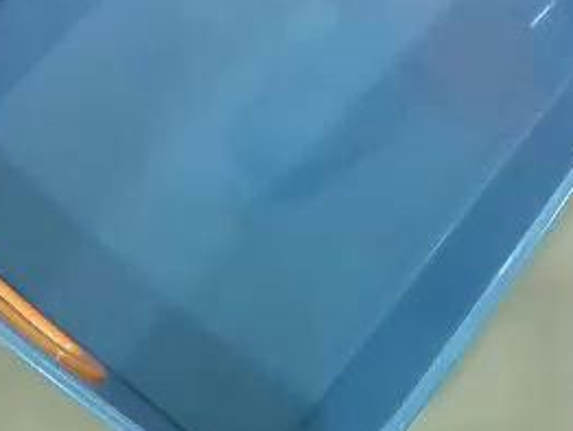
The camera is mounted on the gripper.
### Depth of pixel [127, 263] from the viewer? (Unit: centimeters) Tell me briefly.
Roughly 24.3 cm.

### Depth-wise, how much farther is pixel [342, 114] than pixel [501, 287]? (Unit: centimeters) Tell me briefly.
Something like 10.0 cm.

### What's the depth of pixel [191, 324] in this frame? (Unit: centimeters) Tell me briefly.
It's roughly 24.0 cm from the lens.

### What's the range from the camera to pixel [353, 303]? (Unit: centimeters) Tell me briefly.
Close to 24.7 cm.

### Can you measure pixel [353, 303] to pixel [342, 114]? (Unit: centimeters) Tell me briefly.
Estimated: 6.5 cm.

